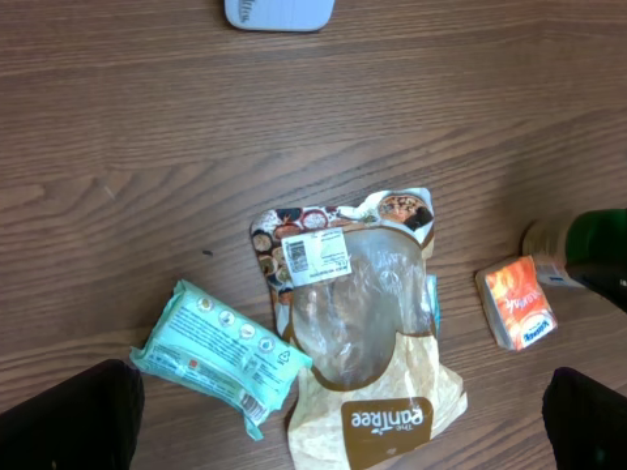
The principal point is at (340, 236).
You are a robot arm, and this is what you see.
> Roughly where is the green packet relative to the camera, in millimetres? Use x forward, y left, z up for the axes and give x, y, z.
(322, 97, -88)
